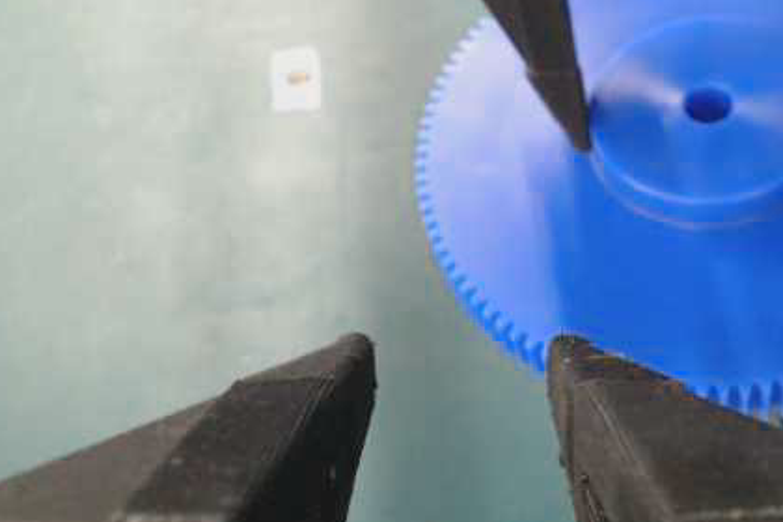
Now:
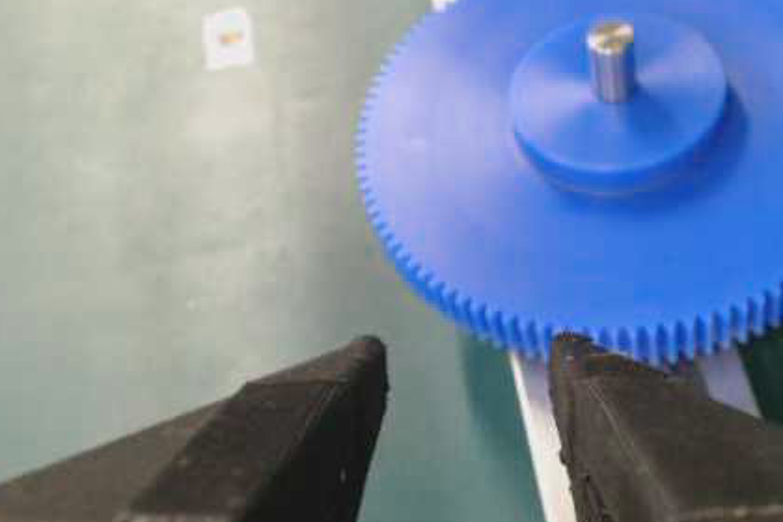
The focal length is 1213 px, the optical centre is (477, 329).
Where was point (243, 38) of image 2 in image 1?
[311, 80]
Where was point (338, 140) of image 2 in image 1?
[402, 200]
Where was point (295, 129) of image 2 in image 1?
[359, 184]
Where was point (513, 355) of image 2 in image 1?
hidden
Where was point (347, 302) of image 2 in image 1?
[403, 376]
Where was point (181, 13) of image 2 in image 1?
[250, 46]
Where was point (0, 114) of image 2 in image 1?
[60, 135]
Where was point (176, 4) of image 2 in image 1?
[245, 35]
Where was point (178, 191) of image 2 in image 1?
[236, 237]
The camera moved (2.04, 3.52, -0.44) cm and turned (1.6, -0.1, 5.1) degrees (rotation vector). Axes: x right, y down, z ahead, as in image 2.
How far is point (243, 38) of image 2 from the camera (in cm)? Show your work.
In image 1: (311, 80)
Lens distortion: small
With the camera's turn undone = (311, 80) rotated by (-1.6, 0.1, -5.1) degrees = (294, 131)
Shift in y = 131 - 38 = 93 px
Pixels from centre = 131 - 329 = -198 px
Depth = (focal length * move down - pixels from centre * move ahead) / shift = (1213 * 3.52 - (-198) * (-0.44)) / 93 = (4269.76 - 87.12) / 93 = 4182.64 / 93 = 45.0 cm
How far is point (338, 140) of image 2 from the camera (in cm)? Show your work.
In image 1: (402, 200)
Lens distortion: small
With the camera's turn undone = (402, 200) rotated by (-1.6, 0.1, -5.1) degrees = (395, 241)
Shift in y = 241 - 140 = 101 px
Pixels from centre = 241 - 329 = -88 px
Depth = (focal length * move down - pixels from centre * move ahead) / shift = (1213 * 3.52 - (-88) * (-0.44)) / 101 = (4269.76 - 38.72) / 101 = 4231.04 / 101 = 41.9 cm
